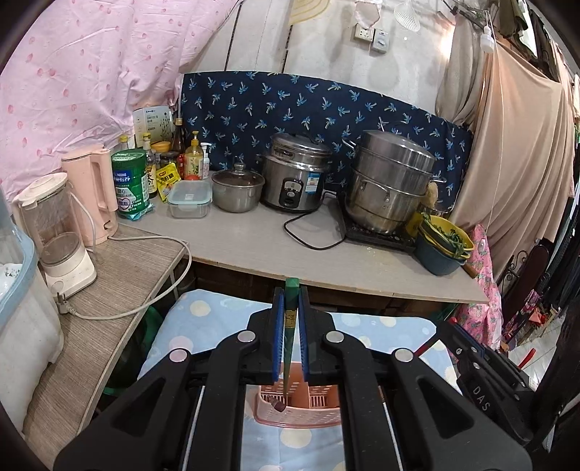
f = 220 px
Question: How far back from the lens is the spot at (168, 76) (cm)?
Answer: approx. 65.2 cm

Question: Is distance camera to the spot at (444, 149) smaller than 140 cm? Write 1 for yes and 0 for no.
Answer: 1

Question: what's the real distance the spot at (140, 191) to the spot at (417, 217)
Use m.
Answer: approx. 0.984 m

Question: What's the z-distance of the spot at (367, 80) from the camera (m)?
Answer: approx. 0.839 m

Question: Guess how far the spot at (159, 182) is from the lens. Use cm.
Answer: approx. 74.2 cm

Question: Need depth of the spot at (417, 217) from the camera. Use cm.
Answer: approx. 77.5 cm

